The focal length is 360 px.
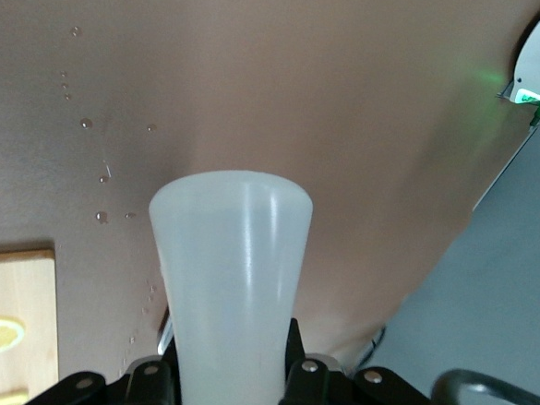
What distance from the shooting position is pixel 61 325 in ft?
1.467

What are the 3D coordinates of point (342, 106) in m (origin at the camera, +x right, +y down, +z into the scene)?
(0.088, -0.117, 0.438)

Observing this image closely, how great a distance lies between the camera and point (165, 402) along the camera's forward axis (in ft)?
0.310

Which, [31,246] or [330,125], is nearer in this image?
[31,246]

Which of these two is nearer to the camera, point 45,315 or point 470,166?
point 45,315

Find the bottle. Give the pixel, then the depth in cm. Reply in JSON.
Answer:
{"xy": [231, 288], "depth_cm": 13.2}

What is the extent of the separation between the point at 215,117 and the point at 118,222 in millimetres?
159

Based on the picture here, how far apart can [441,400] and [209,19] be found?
0.312m

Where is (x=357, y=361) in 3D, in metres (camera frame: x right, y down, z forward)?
(0.283, 0.512, 1.147)

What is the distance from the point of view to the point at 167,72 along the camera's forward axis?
12.46 inches

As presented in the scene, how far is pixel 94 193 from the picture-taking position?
0.356 metres

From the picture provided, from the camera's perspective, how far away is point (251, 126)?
0.395 metres

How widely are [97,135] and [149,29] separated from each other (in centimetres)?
10.5

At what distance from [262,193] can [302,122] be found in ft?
0.991

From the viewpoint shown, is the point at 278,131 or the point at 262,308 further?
the point at 278,131

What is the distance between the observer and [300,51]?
0.365 m

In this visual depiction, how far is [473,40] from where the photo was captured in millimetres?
471

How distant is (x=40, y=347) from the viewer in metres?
0.429
